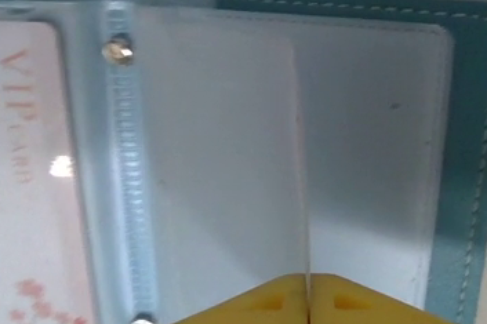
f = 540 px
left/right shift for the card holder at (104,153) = Left by 0.047m
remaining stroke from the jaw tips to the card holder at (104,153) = 0.037m
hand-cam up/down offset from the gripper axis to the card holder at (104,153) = Up by 0.007m
